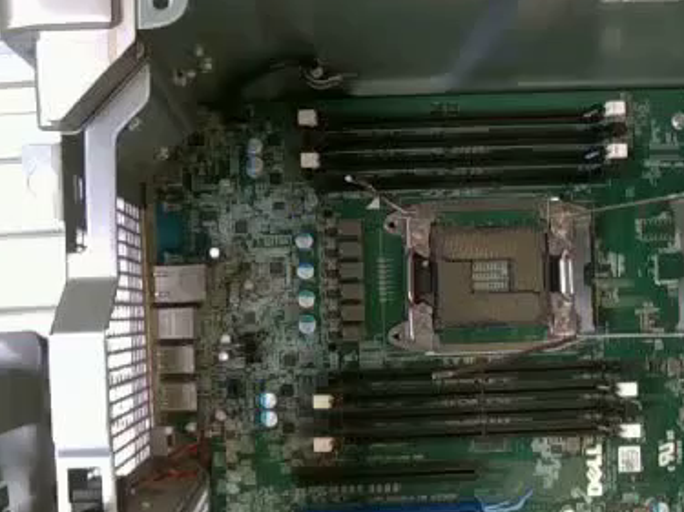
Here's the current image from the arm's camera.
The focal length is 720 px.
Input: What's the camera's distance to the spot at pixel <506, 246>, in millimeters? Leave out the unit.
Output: 361
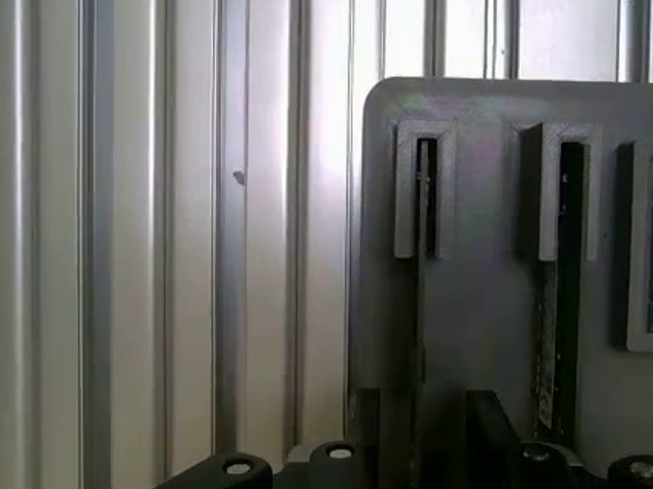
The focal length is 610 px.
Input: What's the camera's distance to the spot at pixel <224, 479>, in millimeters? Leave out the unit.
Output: 97
